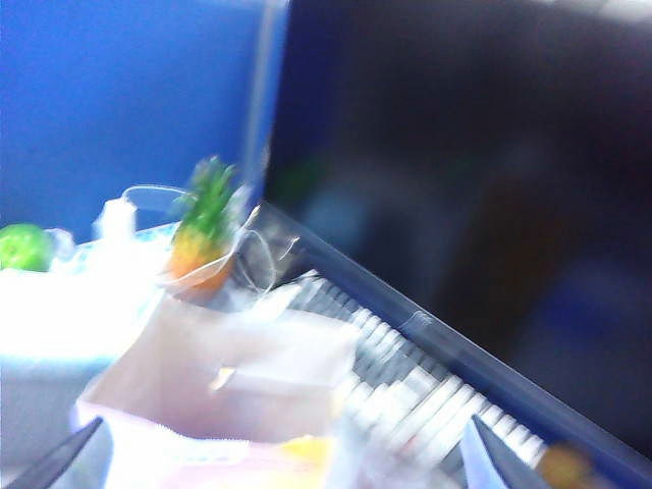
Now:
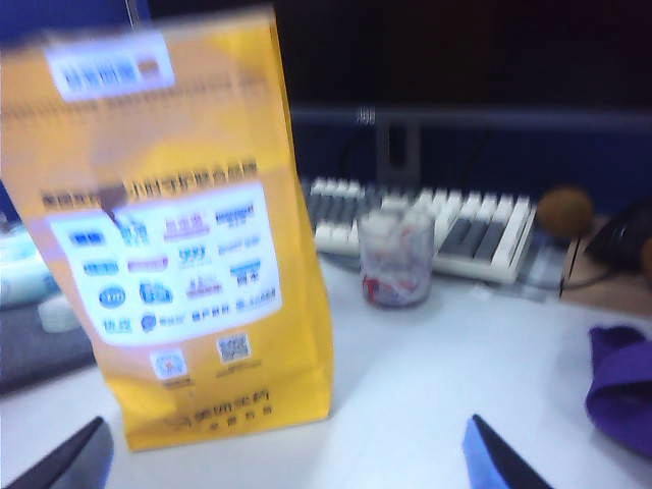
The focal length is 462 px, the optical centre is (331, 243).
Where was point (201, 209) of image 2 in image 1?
out of view
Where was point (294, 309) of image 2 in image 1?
out of view
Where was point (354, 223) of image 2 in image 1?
[377, 392]
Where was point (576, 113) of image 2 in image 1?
[609, 437]
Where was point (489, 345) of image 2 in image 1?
out of view
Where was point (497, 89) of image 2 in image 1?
[548, 375]
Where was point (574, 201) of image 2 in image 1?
[582, 475]
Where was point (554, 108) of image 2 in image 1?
[592, 421]
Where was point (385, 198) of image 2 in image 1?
[416, 370]
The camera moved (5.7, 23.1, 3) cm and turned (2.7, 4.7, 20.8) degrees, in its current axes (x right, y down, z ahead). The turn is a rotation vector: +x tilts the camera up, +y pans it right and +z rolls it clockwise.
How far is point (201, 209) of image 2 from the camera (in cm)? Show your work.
In image 1: out of view, so can't triangulate
Depth by eye ≈ 25.8 cm
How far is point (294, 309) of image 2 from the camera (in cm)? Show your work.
In image 1: out of view, so can't triangulate
Depth by eye ≈ 31.3 cm
